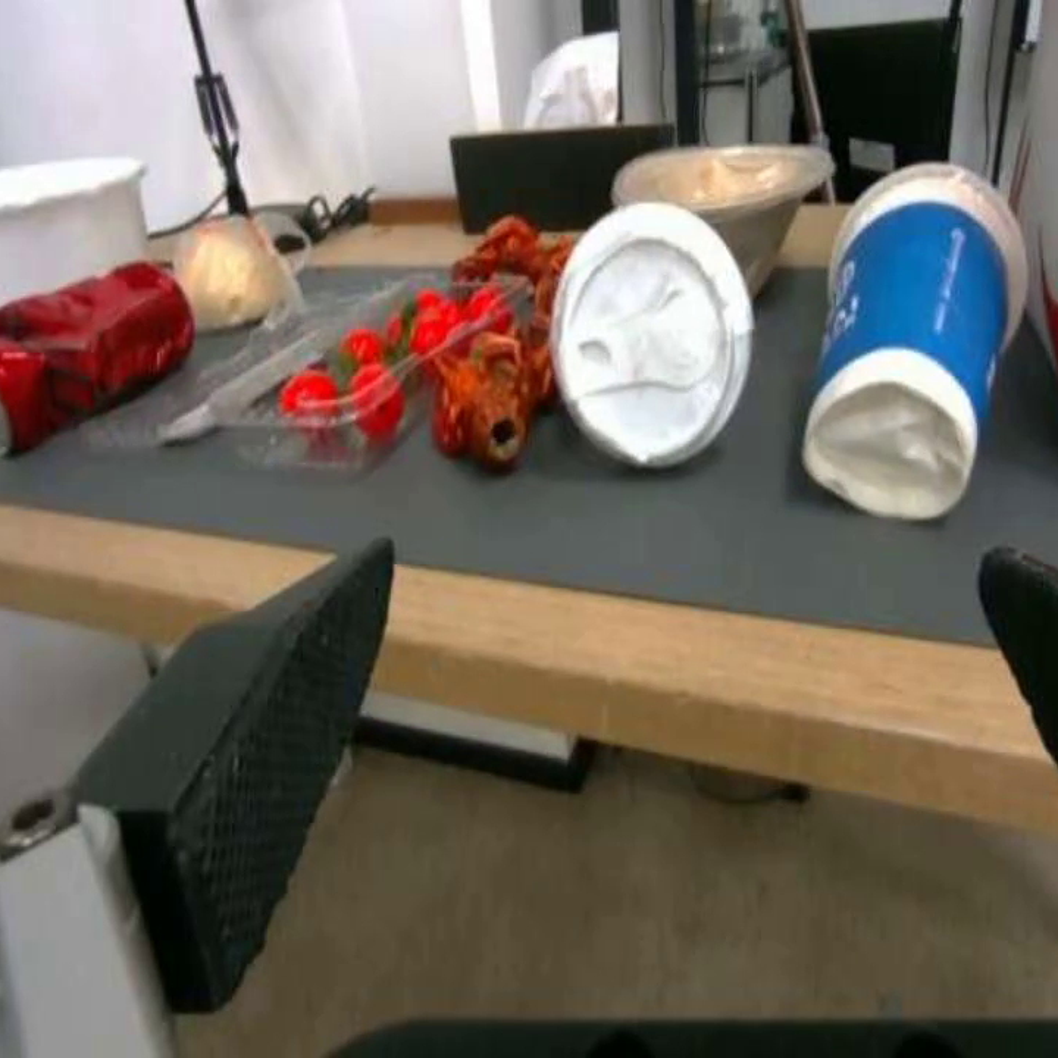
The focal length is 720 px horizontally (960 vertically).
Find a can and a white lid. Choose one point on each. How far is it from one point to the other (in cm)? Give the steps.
Can: at (926, 281), depth ≈ 28.6 cm
White lid: at (651, 318), depth ≈ 30.7 cm
Gap in the image plane ≈ 11.0 cm
Depth gap = 30.7 − 28.6 = 2.1 cm
Total distance = √(gap in the image plane² + depth gap²) = √(11.0² + 2.1²) = 11.2 cm
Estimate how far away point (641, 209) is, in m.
0.303
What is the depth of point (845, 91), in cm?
259.7
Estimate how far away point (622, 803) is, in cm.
125.8
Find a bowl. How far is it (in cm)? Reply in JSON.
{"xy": [706, 178], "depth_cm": 59.4}
